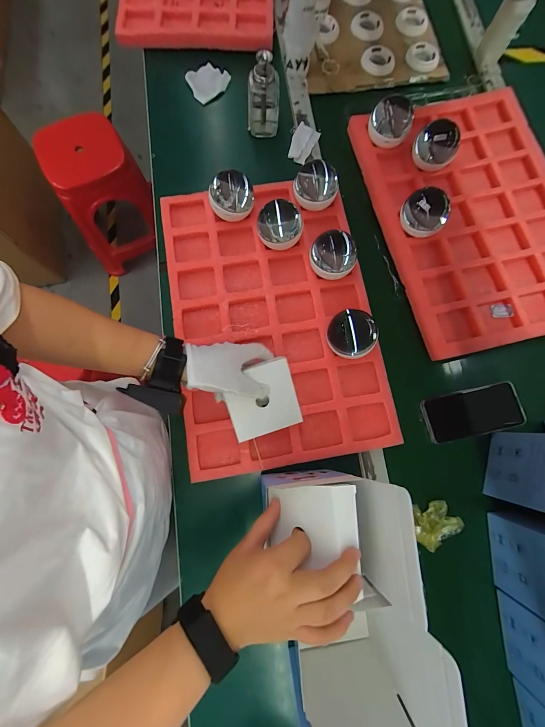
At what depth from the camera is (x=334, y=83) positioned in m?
0.685

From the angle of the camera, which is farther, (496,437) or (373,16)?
(373,16)

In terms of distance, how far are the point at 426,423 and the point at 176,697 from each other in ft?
1.536

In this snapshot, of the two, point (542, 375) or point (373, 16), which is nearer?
point (542, 375)

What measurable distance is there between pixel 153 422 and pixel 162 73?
769 mm

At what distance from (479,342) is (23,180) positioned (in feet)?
5.907

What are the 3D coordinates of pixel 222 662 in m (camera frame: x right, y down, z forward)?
(-0.042, 0.250, 0.252)

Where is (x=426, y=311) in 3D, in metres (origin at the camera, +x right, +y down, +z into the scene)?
(0.262, -0.089, 0.513)

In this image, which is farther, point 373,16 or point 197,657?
point 373,16

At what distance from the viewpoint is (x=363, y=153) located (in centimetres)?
59.7

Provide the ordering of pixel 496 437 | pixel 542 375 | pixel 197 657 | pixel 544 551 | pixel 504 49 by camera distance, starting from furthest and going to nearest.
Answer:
pixel 504 49 → pixel 542 375 → pixel 496 437 → pixel 544 551 → pixel 197 657

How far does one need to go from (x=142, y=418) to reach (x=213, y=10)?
34.11 inches

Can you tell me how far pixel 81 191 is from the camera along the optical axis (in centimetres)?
95.6

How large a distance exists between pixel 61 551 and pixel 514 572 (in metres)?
0.562

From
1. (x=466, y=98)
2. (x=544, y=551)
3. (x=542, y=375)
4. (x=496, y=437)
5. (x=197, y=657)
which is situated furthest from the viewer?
(x=466, y=98)

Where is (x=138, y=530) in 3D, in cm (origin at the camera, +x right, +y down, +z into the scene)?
(-14.4, 18.0, 32.4)

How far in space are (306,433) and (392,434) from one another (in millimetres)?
137

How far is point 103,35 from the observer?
160.9cm

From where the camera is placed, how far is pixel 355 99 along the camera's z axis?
689 mm

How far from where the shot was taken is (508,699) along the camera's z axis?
43.4 centimetres

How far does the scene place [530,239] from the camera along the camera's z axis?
1.821 ft

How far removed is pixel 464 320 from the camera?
1.663 ft

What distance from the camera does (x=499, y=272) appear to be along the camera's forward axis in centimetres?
53.8
